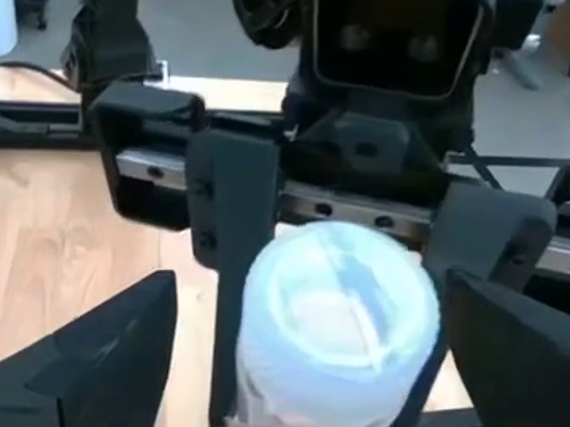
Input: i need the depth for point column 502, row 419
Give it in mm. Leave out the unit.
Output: 87
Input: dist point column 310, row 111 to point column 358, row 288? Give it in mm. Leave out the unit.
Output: 96
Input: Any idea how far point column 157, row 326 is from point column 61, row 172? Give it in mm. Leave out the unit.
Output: 552
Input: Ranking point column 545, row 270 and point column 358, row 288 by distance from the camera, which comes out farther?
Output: point column 545, row 270
